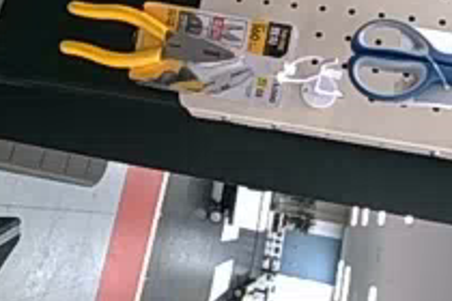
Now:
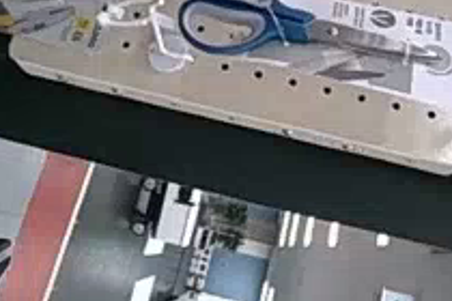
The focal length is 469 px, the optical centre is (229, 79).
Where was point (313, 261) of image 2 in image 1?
[389, 238]
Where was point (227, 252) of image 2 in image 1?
[298, 234]
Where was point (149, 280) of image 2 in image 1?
[228, 264]
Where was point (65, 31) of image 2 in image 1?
[248, 89]
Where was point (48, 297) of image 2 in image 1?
[141, 288]
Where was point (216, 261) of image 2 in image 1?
[289, 242]
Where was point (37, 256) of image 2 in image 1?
[129, 248]
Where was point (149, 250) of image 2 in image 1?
[226, 236]
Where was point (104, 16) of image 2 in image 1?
[281, 75]
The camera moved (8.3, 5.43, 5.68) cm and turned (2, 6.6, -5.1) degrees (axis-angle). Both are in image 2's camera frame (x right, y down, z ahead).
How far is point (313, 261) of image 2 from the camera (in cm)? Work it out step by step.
Match in image 1: (389, 238)
Lens distortion: small
Corrected for the turn = (389, 238) rotated by (-2, -6.6, 5.1) degrees = (317, 262)
Shift in x = 317 - 313 = 4 px, too small to triangulate
Depth by eye: about 376.4 cm
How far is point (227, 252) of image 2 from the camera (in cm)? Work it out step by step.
Match in image 1: (298, 234)
Lens distortion: small
Corrected for the turn = (298, 234) rotated by (-2, -6.6, 5.1) degrees = (229, 254)
Shift in x = 229 - 227 = 2 px, too small to triangulate
Depth by eye: about 428.3 cm
